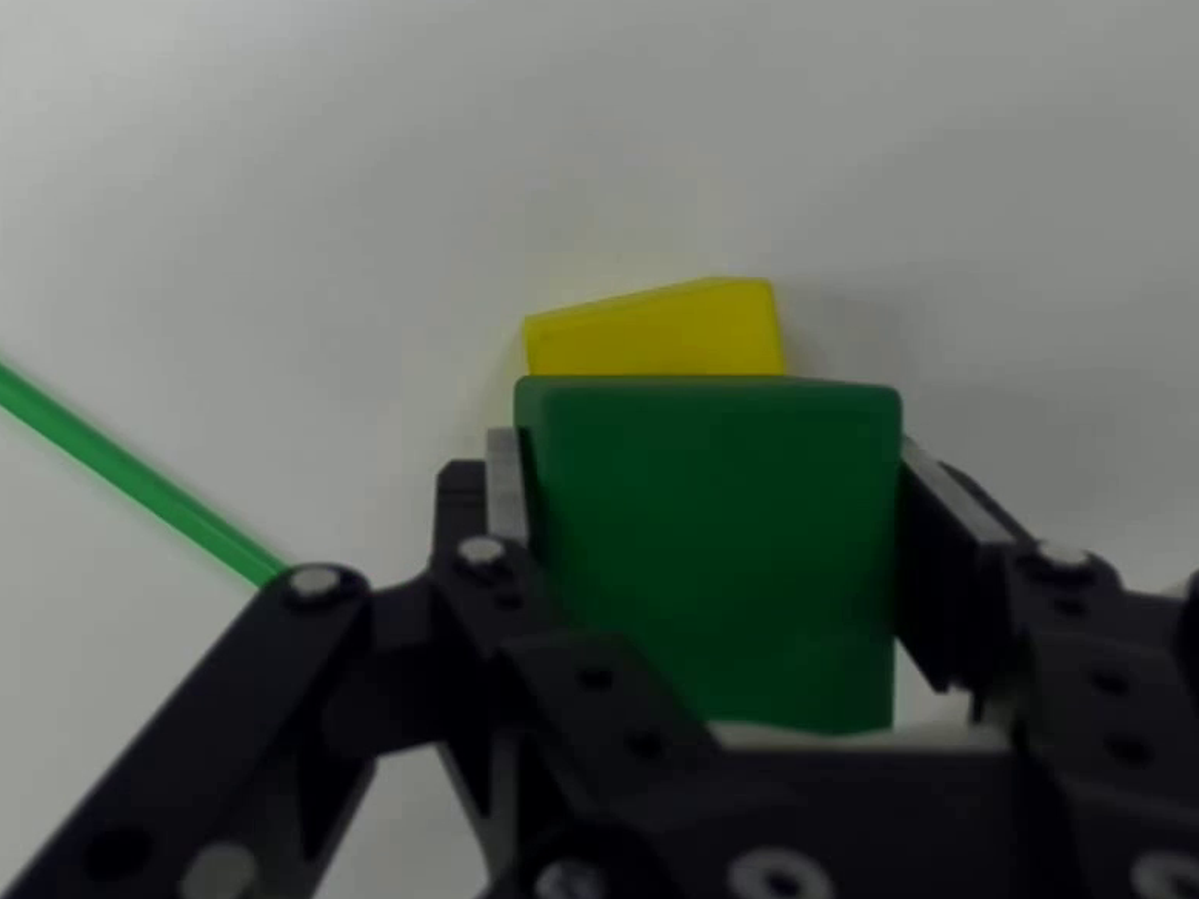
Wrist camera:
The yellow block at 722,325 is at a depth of 20.7 centimeters.
